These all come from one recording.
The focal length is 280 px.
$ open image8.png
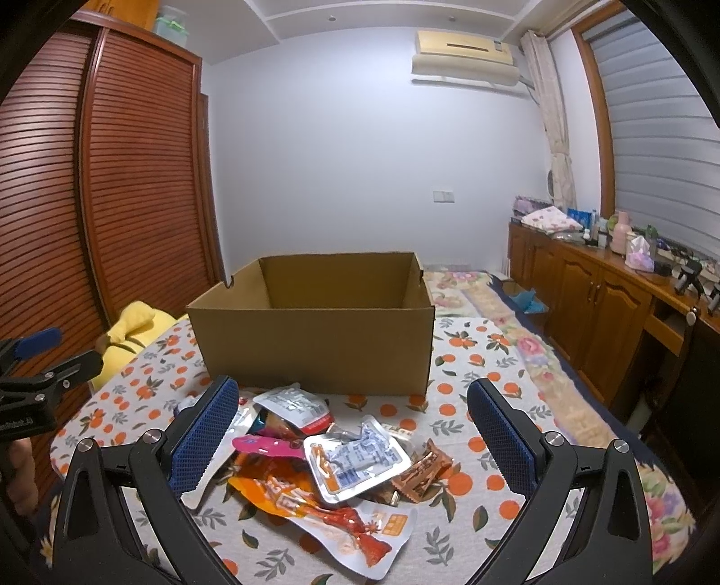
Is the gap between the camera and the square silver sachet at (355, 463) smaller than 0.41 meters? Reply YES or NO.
YES
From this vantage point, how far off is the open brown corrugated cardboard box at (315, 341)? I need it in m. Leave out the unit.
0.30
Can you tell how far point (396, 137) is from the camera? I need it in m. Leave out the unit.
1.85
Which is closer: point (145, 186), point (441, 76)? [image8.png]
point (145, 186)
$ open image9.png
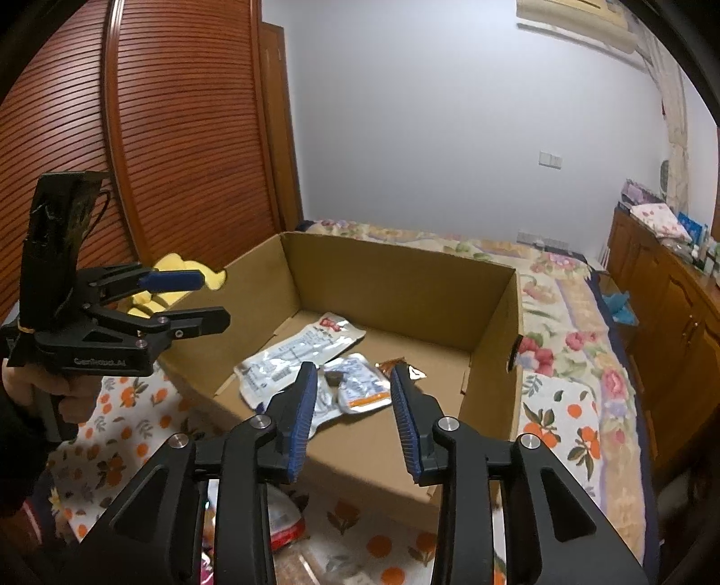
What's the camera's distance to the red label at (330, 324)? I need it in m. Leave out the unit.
0.38
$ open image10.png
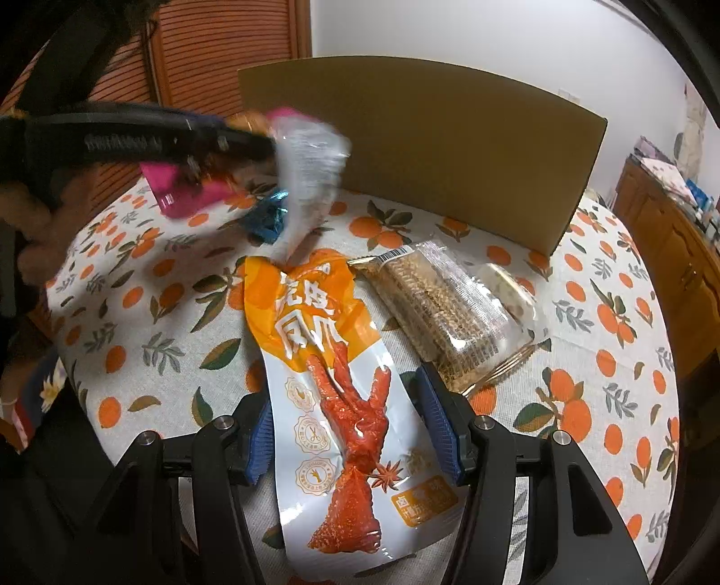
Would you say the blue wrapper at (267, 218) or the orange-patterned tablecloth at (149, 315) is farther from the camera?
blue wrapper
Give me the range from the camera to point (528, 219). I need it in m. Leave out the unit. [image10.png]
0.17
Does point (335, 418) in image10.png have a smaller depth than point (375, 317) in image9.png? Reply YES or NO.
YES
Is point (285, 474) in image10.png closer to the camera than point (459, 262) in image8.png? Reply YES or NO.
YES
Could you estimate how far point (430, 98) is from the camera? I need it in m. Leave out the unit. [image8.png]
1.70
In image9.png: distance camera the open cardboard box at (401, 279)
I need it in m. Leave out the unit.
0.32
